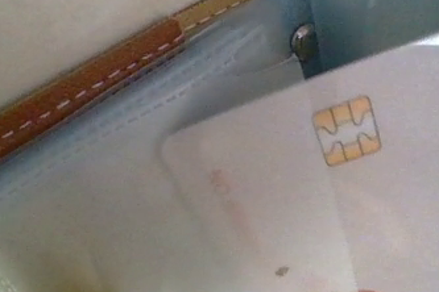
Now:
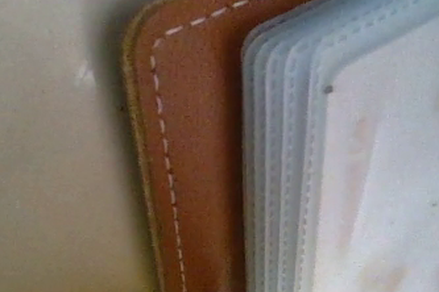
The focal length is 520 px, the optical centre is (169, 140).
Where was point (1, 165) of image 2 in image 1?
out of view
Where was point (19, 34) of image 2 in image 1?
out of view
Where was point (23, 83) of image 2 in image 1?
out of view
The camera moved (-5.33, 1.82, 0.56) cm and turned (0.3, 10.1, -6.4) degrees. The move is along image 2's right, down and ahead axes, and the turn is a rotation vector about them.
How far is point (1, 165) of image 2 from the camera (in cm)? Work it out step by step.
Same point in image 1: out of view, so can't triangulate
Depth by eye ≈ 5.7 cm
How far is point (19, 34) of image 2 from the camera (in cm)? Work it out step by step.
Same point in image 1: out of view, so can't triangulate
Depth by eye ≈ 5.1 cm
